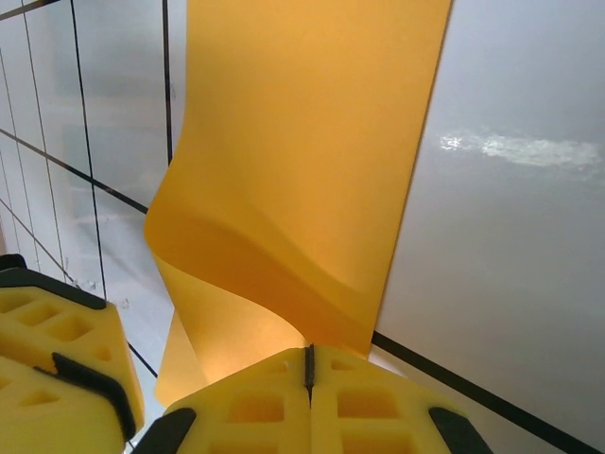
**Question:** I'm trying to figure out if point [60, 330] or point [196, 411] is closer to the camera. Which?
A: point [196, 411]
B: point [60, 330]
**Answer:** A

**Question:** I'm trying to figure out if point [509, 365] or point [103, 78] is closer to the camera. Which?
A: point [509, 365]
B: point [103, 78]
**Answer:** A

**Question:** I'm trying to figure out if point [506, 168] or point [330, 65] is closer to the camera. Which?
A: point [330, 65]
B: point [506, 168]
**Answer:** B

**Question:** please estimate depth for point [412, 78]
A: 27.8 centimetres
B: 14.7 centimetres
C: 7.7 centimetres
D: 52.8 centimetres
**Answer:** C

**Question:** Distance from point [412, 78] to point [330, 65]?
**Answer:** 2.3 centimetres.

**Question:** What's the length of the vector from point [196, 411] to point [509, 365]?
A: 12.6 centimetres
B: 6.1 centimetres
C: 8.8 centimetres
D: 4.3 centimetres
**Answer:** B

